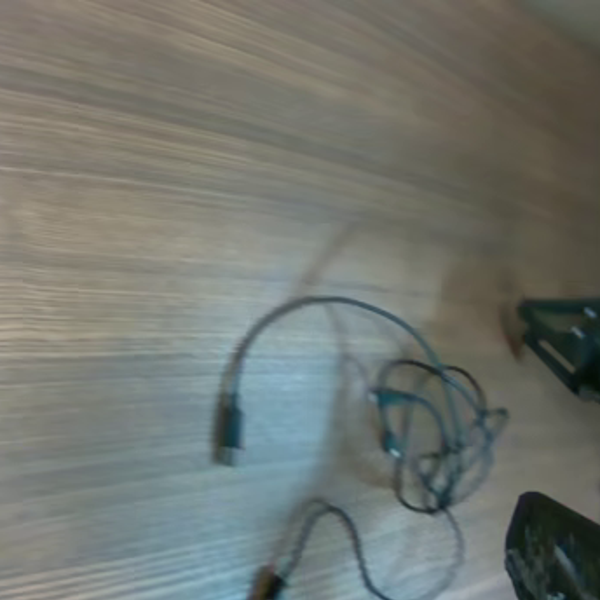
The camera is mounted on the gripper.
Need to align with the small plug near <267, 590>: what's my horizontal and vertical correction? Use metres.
0.015 metres to the right / 0.285 metres down.

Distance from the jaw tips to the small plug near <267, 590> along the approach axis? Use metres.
~0.207 metres.

